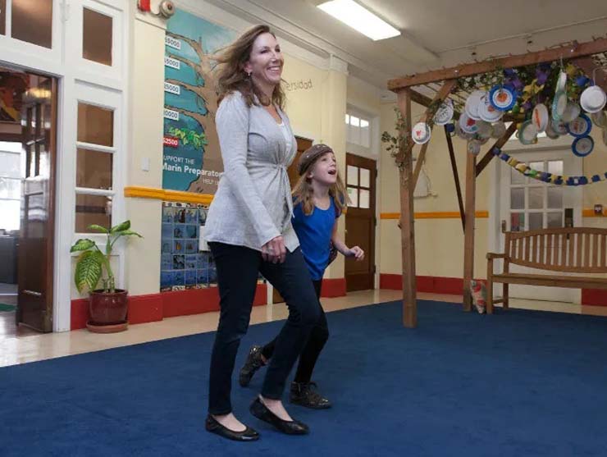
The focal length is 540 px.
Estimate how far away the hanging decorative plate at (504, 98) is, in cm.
420.3
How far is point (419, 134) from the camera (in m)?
4.539
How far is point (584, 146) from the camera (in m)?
5.012
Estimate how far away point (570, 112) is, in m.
4.164
